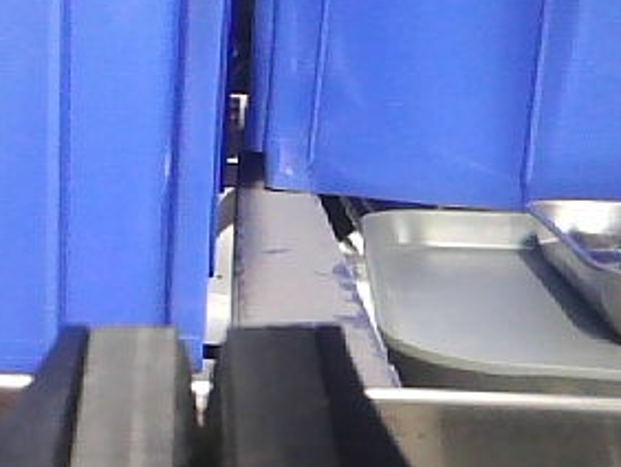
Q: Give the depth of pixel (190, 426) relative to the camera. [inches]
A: Approx. 4 in.
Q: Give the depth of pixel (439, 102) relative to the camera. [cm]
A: Approx. 52 cm.
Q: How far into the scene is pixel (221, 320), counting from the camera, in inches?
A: Approx. 14 in.
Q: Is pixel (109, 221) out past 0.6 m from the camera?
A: No.
